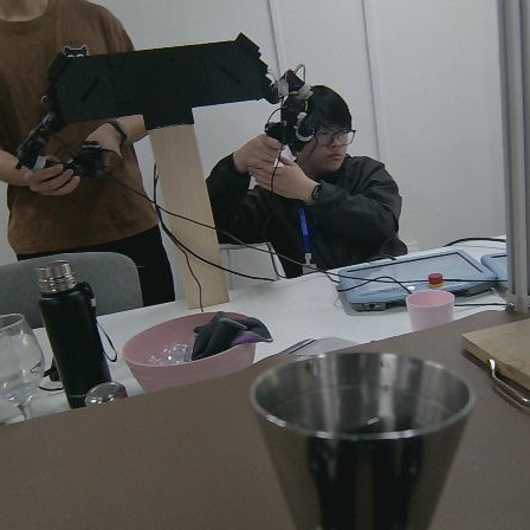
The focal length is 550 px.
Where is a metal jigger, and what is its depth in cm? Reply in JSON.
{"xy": [353, 413], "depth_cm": 14.6}
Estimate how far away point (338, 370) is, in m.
0.147
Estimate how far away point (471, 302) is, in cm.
104.2
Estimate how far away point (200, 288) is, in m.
1.154
